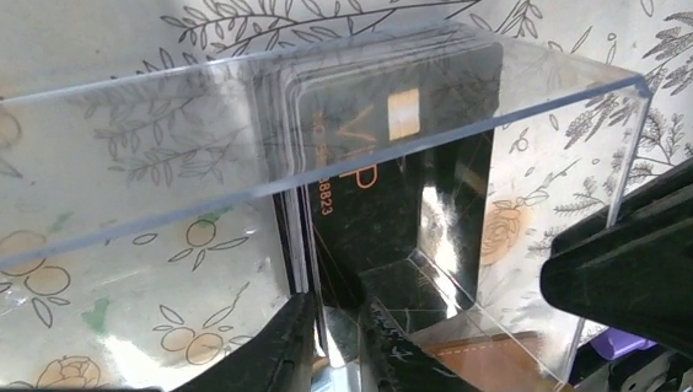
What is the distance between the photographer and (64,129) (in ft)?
0.382

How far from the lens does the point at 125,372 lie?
153mm

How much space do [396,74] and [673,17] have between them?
13.2cm

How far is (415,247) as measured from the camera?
0.492ft

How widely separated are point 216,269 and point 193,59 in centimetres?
5.9

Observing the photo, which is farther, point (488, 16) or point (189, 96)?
point (488, 16)

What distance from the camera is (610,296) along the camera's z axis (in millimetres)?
119

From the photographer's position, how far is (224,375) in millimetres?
84

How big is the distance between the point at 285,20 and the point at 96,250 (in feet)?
0.241

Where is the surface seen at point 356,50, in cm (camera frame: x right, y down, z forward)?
(0.3, -3.6, 13.7)

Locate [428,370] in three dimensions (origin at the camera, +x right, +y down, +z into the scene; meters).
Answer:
(0.014, 0.030, 0.087)

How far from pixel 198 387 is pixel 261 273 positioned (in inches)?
3.23

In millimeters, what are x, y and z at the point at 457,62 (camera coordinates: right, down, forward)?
(26, -32, 128)

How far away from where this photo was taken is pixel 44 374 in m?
0.140

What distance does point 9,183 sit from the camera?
0.380 ft

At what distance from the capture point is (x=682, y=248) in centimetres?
10.4

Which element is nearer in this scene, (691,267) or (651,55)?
(691,267)

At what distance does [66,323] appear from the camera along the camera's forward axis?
0.137m

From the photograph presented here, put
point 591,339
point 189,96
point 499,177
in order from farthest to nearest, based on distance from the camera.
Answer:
point 591,339
point 499,177
point 189,96

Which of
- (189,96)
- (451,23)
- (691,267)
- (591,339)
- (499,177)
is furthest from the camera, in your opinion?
(591,339)

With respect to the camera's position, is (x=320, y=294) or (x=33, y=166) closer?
(x=33, y=166)

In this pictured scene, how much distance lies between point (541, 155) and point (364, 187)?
92mm

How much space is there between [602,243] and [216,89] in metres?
0.094
